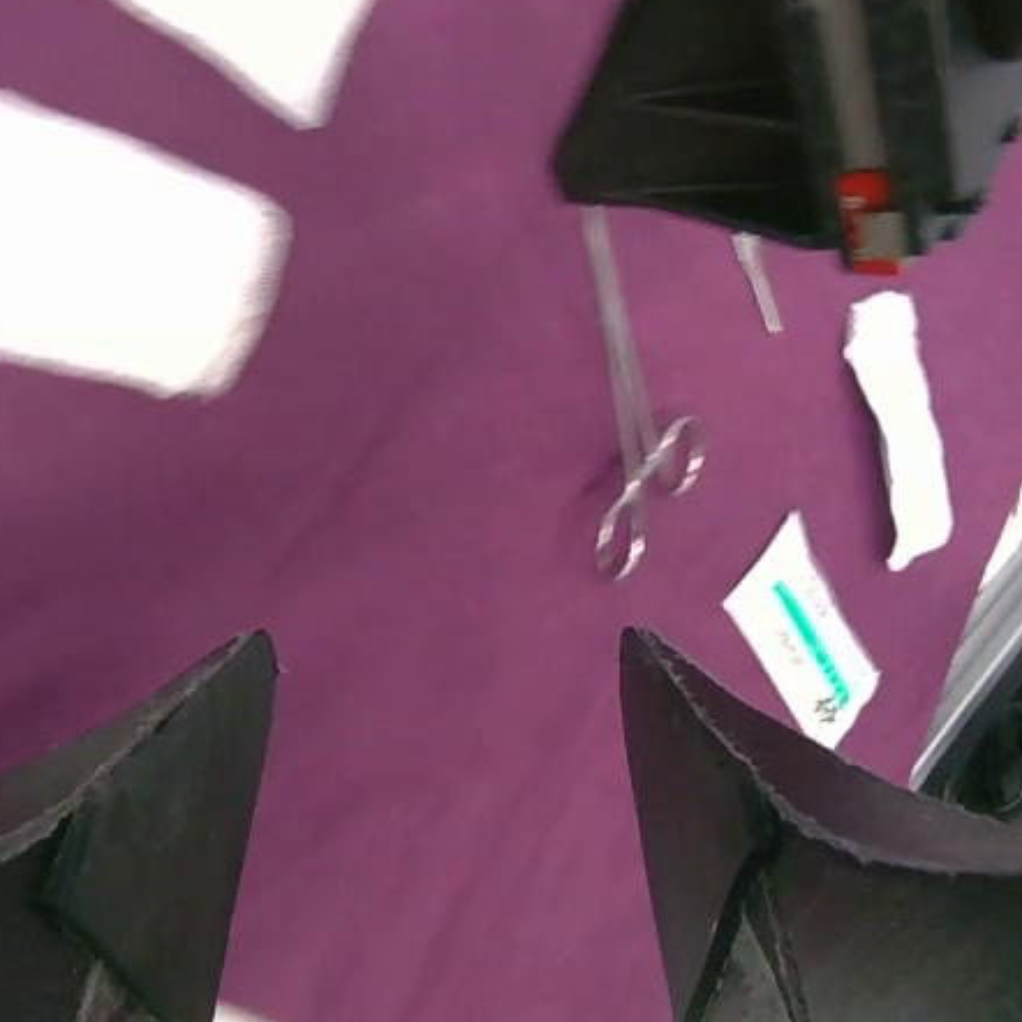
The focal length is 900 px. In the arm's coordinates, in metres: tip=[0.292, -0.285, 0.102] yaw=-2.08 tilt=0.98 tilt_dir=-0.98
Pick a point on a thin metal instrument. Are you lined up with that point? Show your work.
Thin metal instrument: at (671, 458)
Spot straight below the gripper: (256, 591)
Gap right in the picture ≈ 0.145 m
Gap up in the picture ≈ 0.036 m
Picture right, in the arm's axes = (cos(yaw), sin(yaw)) = (cos(-2.08), sin(-2.08)) = (-0.487, -0.873)
Picture up, in the arm's axes = (-sin(yaw), cos(yaw)) = (0.873, -0.487)
Move = gap right × picture right + gap up × picture up = 0.145 × (-0.487, -0.873) + 0.036 × (0.873, -0.487) = (-0.039, -0.144) m
New position = tip + move = (0.292, -0.285) + (-0.039, -0.144) = (0.253, -0.429) m
Distance to move = √((-0.039)² + (-0.144)²) = 0.149 m
Lined up (within 0.02 m)? 0.149 ≥ 0.02, so no
